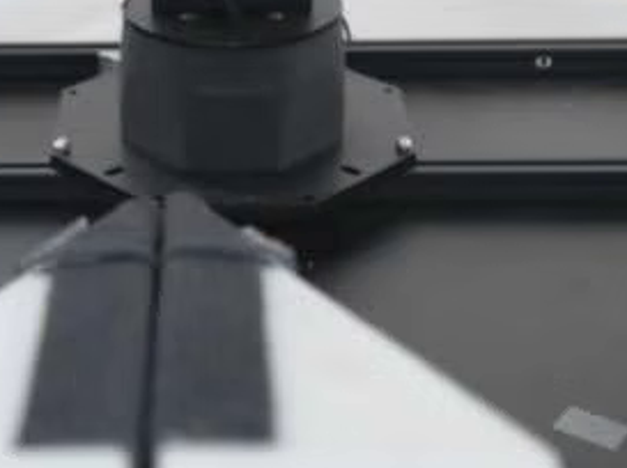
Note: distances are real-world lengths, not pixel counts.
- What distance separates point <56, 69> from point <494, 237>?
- 34.0 cm.
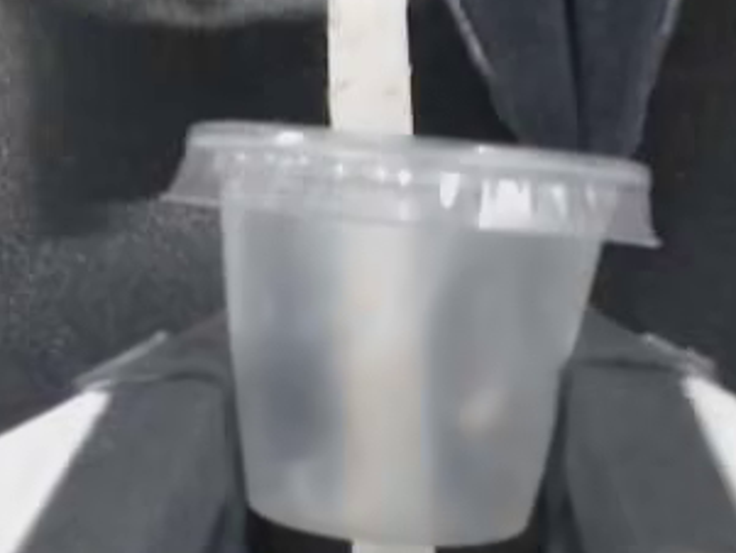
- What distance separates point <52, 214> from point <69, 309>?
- 1.1 cm.
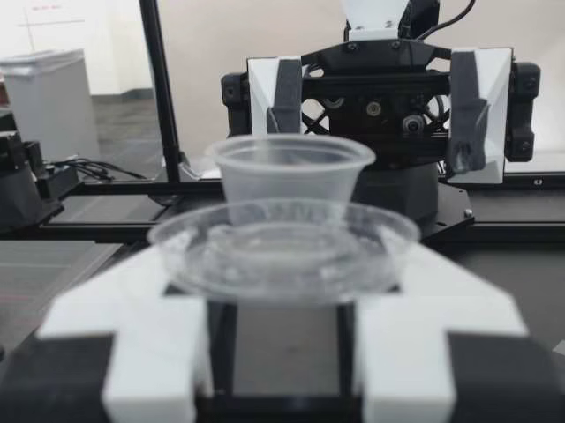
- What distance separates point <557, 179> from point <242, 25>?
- 49.8 cm.
